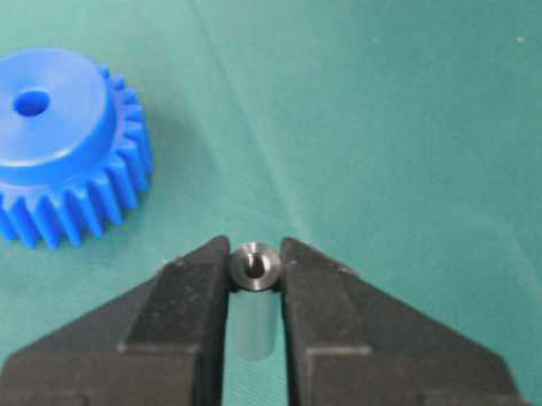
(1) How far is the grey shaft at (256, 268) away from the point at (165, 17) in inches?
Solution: 10.1
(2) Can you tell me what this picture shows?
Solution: A dark gripper is positioned at a small upright grey cylinder on a green surface, with a blue plastic gear at the upper left.
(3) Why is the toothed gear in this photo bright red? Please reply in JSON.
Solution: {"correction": "The toothed gear is not red; it is blue."}
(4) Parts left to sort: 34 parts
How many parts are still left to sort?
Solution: 34 parts
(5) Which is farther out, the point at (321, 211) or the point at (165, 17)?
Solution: point at (165, 17)
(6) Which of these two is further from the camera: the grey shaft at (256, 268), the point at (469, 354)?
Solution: grey shaft at (256, 268)
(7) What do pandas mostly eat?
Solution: Giant pandas mostly eat bamboo.
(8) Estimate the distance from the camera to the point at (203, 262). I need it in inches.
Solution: 5.2
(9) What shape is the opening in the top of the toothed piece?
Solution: A round hole
